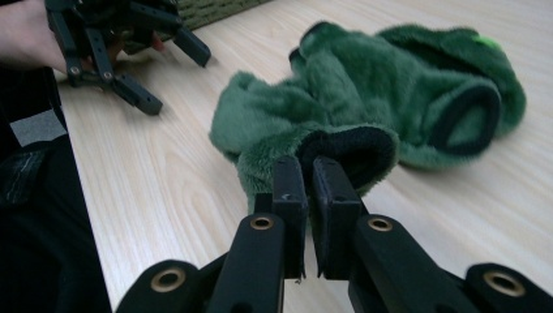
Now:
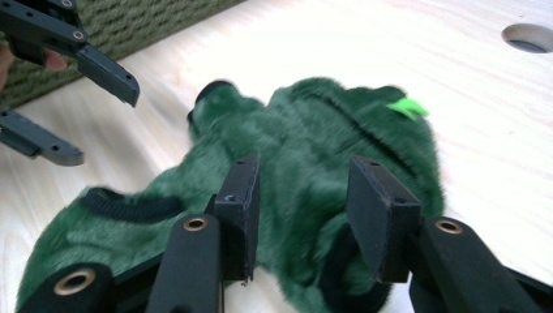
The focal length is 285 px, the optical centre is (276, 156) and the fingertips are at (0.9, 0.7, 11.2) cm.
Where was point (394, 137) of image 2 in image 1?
[473, 53]
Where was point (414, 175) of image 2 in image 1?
[496, 82]
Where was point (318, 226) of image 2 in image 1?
[427, 103]
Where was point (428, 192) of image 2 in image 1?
[511, 94]
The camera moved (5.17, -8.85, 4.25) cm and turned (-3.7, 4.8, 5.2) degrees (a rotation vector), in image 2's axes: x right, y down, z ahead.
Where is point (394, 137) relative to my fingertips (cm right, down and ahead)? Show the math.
Match in image 1: (473, 53)
Lens distortion: small
Corrected for the turn = (473, 53) rotated by (3.7, -4.8, -5.2) degrees = (434, 21)
Parallax in y = 21 - 137 = -116 px
Pixels from centre = 21 - 156 = -135 px
Depth = (focal length * move down - pixels from centre * move ahead) / parallax = (285 * (-8.85) - (-135) * 4.25) / (-116) = (-2522.25 - (-573.75)) / (-116) = -1948.5 / (-116) = 16.8 cm
Right of the camera = (x - centre x) * depth / focal length = (394 - 276) * 16.8 / 285 = 7.0 cm
Down from the camera = (y - centre y) * depth / focal length = (137 - 156) * 16.8 / 285 = -1.1 cm
Offset = (right, down, depth) - fingertips = (7.0, -1.1, 16.8) - (0.9, 0.7, 11.2) = (6.1, -1.8, 5.6) cm
Would closing now pinch that exact spot? no
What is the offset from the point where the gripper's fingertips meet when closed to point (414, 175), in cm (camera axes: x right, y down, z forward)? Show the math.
Match in image 1: (496, 82)
Lens distortion: small
Corrected for the turn = (496, 82) rotated by (3.7, -4.8, -5.2) degrees = (456, 49)
Parallax in y = 49 - 175 = -126 px
Pixels from centre = 49 - 156 = -107 px
Depth = (focal length * move down - pixels from centre * move ahead) / parallax = (285 * (-8.85) - (-107) * 4.25) / (-126) = (-2522.25 - (-454.75)) / (-126) = -2067.5 / (-126) = 16.4 cm
Right of the camera = (x - centre x) * depth / focal length = (414 - 276) * 16.4 / 285 = 7.9 cm
Down from the camera = (y - centre y) * depth / focal length = (175 - 156) * 16.4 / 285 = 1.1 cm
Offset = (right, down, depth) - fingertips = (7.9, 1.1, 16.4) - (0.9, 0.7, 11.2) = (7.0, 0.4, 5.2) cm
Would closing now pinch that exact spot? no
